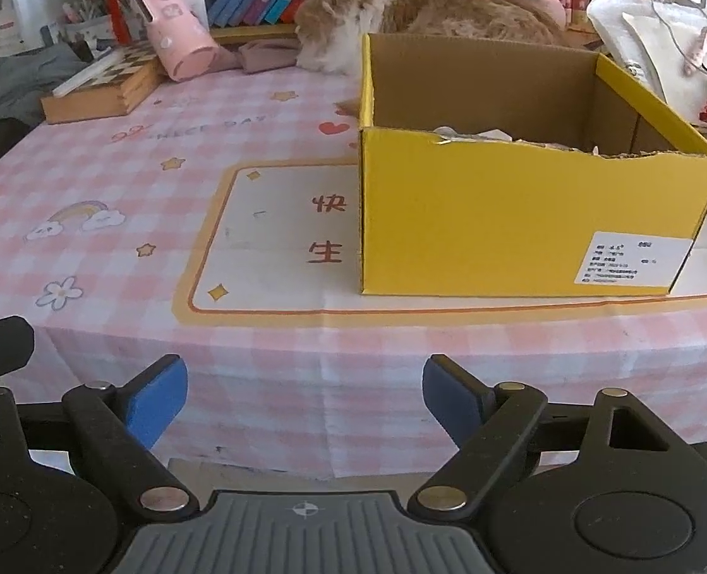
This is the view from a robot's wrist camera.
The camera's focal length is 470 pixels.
Question: What distance separates the surface at [619, 254] from the open yellow cardboard box at pixel [525, 215]?
1) 53 mm 2) 83 mm
Answer: 2)

Question: How far away does the open yellow cardboard box at pixel [525, 215] sit from the point where this was shot?
1) 462 mm 2) 260 mm 3) 146 mm 4) 822 mm
Answer: 2)

Question: please estimate depth for the surface at [285, 423]
1) 332 mm 2) 218 mm
Answer: 1)

Question: Which one is closer up, the surface at [617, 252] or the surface at [191, 436]?
1) the surface at [617, 252] 2) the surface at [191, 436]
Answer: 1)

Question: Give me the direct distance from the surface at [48, 160] to the surface at [285, 423].
1) 227 mm 2) 843 mm 3) 437 mm
Answer: 3)

Question: 1000 mm: is the surface at [48, 160] farther than that from the camera?
1) Yes 2) No
Answer: 2)

Question: Say whether the surface at [568, 28] sits closer to the lens than the surface at [619, 254] does.
1) No 2) Yes
Answer: 1)

Question: Estimate depth: the surface at [129, 288].
1) 316 mm 2) 499 mm 3) 200 mm 4) 788 mm
Answer: 1)

